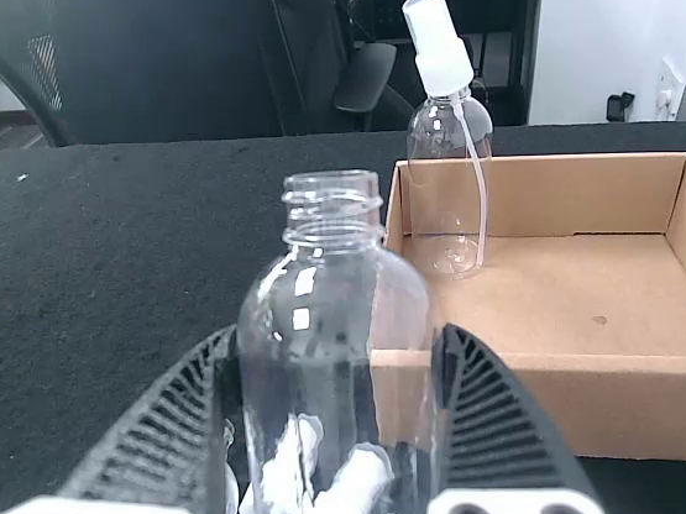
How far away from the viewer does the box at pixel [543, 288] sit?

About 30.7 cm

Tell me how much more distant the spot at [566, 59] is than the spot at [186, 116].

About 80.7 cm

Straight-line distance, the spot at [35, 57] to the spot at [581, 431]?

About 87.7 cm

